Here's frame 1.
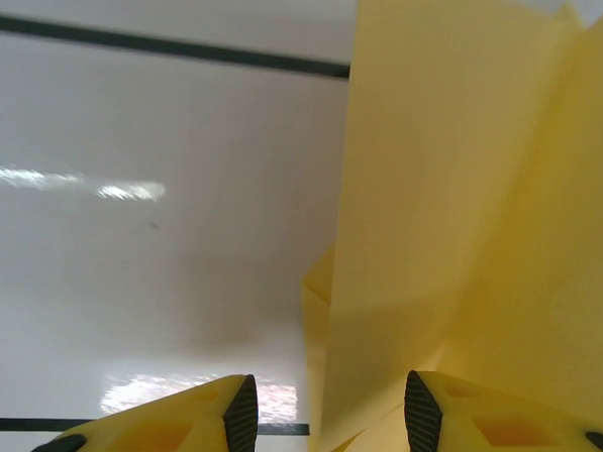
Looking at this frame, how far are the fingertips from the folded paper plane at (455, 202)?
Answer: It's 5.9 centimetres.
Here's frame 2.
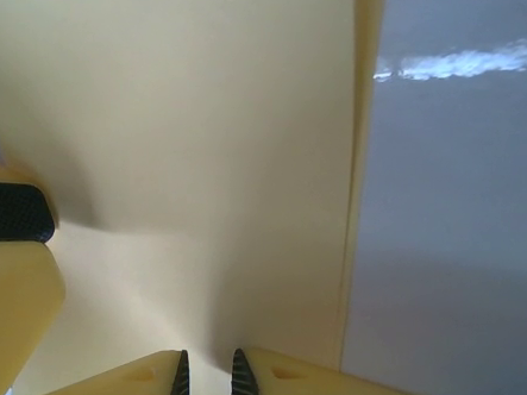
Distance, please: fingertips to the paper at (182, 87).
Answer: It measures 5.5 centimetres.
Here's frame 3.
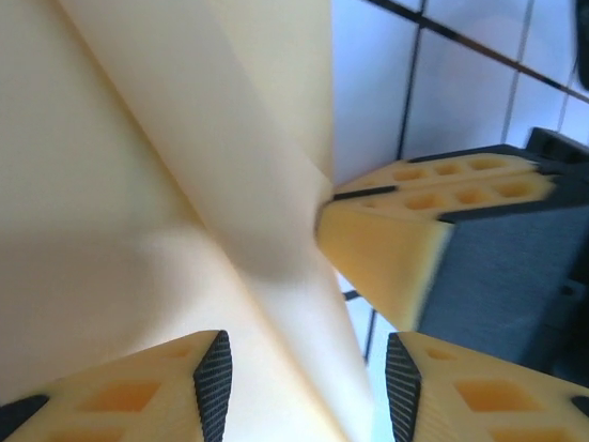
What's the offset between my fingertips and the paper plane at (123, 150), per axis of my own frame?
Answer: 3.8 centimetres to the left, 4.3 centimetres up and 1.2 centimetres forward in the hand's frame.
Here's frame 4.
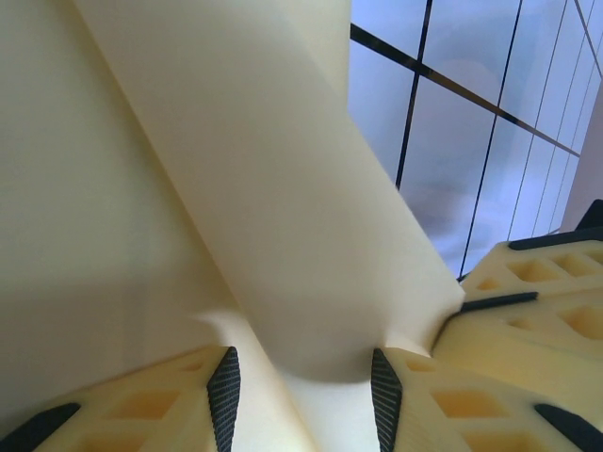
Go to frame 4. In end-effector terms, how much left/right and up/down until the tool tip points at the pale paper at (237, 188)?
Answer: Move the gripper 1.4 centimetres to the left and 4.5 centimetres up.
